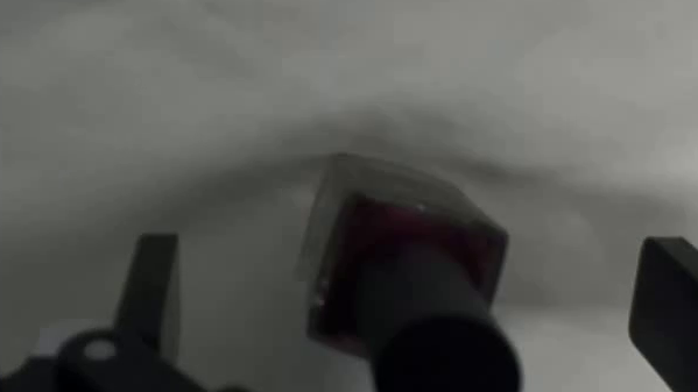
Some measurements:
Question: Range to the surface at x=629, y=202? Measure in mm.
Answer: 183

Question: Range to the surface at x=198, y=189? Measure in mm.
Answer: 175

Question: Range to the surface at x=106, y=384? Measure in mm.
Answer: 107

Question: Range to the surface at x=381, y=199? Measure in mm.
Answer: 136

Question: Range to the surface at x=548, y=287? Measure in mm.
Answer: 186

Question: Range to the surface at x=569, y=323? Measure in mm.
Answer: 188

